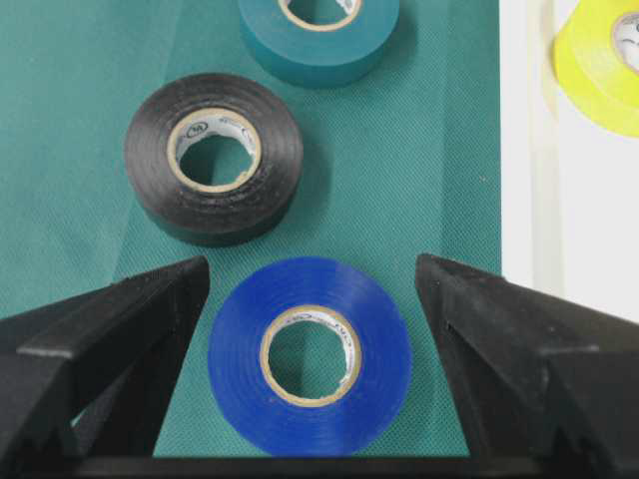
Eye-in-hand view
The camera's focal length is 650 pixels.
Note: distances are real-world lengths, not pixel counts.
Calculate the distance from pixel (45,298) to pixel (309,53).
5.7 inches.
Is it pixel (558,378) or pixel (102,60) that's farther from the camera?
Pixel (102,60).
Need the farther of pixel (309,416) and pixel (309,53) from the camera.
Pixel (309,53).
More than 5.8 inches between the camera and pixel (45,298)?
Yep.
